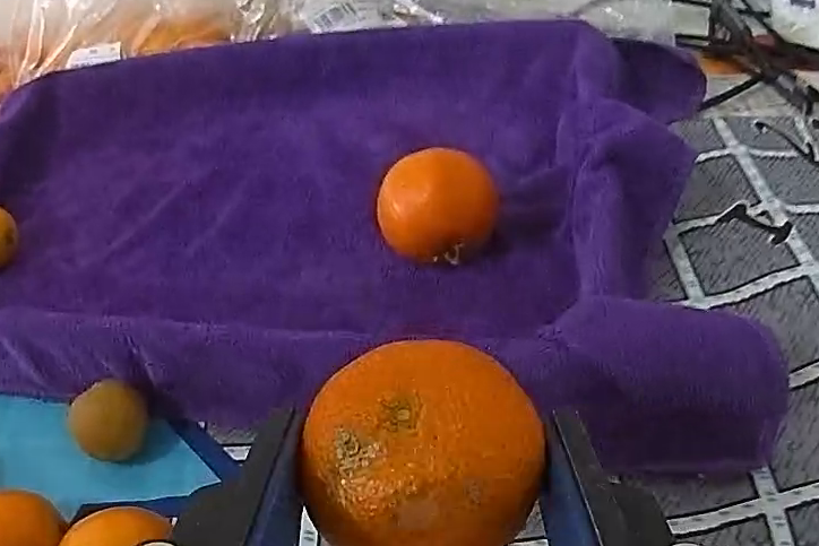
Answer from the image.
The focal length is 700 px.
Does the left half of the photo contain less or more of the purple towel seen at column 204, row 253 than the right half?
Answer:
More.
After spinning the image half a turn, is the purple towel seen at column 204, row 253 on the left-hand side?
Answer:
No.
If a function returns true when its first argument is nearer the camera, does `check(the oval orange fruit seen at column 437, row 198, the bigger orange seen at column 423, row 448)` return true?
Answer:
No.
